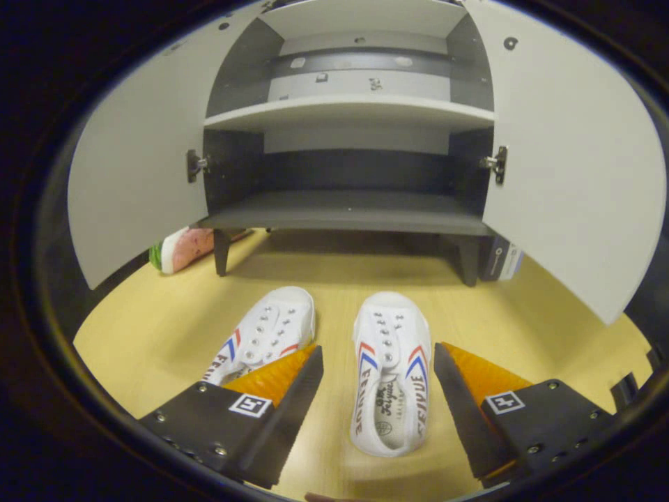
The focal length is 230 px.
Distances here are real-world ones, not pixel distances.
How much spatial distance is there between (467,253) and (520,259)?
154mm

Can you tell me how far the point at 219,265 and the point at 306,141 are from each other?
15.10 inches

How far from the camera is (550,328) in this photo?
0.201 metres

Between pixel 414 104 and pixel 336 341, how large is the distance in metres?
0.365

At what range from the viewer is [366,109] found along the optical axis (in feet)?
0.904

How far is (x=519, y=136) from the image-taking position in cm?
16.6

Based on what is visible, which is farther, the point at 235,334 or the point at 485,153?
the point at 485,153

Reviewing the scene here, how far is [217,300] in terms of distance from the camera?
1.062 feet

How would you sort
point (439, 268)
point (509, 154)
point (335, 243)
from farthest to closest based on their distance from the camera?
point (335, 243) > point (439, 268) > point (509, 154)

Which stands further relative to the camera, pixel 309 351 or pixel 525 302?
pixel 525 302

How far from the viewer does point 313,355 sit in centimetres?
13.4

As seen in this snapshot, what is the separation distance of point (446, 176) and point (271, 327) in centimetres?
52.6

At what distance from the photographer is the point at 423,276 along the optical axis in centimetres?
37.6

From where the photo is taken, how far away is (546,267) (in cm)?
14.6

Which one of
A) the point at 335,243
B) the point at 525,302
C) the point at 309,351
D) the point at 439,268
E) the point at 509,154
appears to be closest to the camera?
the point at 309,351

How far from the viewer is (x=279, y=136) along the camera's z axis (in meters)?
0.503

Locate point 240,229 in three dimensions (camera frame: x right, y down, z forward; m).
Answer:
(-0.166, -0.042, 0.366)

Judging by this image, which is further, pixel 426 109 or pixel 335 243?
pixel 335 243

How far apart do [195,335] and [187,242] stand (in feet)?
0.782

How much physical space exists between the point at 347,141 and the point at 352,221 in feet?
1.064

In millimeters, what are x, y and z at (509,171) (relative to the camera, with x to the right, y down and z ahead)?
(219, -122, 204)

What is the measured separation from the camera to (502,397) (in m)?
0.051

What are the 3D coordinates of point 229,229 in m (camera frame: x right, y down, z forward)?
(-0.183, -0.043, 0.354)
